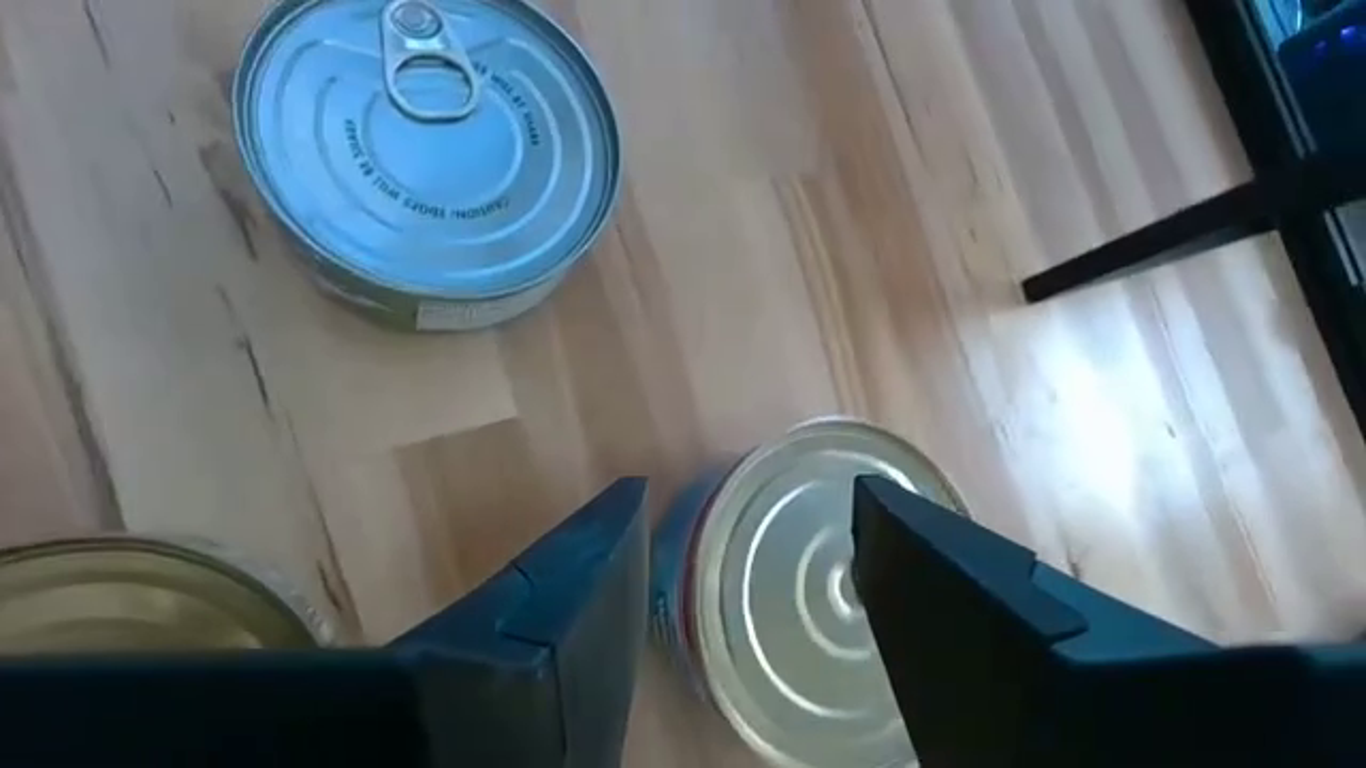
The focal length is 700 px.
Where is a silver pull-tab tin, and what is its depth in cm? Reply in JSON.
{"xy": [427, 148], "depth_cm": 16.2}
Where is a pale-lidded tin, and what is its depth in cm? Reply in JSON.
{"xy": [801, 587], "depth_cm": 16.3}
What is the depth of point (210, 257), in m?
0.167
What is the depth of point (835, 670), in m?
0.163
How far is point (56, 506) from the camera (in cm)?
14.6
